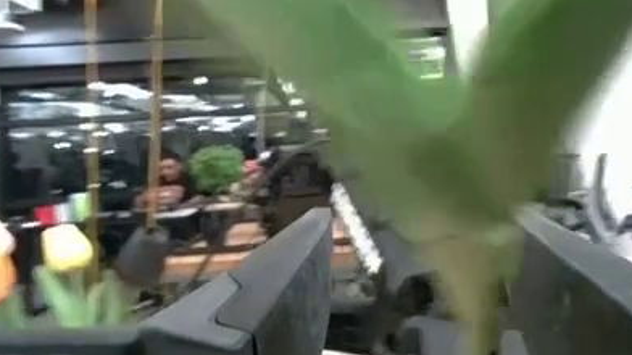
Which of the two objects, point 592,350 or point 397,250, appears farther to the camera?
point 397,250

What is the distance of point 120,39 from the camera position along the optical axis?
460.1 cm

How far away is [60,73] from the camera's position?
458.3cm

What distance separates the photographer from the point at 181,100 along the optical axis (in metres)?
4.523

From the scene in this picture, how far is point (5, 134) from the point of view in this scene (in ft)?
14.912

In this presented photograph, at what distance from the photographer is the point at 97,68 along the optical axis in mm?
4572

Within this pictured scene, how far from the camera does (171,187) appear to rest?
412.7 cm

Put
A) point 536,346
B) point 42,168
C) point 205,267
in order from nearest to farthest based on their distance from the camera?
1. point 536,346
2. point 205,267
3. point 42,168

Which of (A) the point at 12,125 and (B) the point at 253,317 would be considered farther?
(A) the point at 12,125

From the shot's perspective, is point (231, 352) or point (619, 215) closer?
point (231, 352)

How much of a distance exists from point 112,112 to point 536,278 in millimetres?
4782

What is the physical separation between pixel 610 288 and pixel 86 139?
4820 millimetres

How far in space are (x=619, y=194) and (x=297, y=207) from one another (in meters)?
3.719

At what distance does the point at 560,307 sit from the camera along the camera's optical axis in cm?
7.7

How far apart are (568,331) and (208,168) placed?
2.187 metres

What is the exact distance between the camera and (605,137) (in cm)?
362.2

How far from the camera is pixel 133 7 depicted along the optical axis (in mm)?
4634

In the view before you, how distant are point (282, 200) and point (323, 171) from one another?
72mm

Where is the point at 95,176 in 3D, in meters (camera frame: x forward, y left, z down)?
(4.456, 1.770, -0.017)

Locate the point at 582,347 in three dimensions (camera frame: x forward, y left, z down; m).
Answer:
(0.071, -0.037, 0.024)

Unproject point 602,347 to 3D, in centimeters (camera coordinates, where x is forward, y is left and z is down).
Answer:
(6.6, -3.7, 2.2)

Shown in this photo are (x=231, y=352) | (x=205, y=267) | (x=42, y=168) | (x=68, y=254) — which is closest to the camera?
(x=231, y=352)
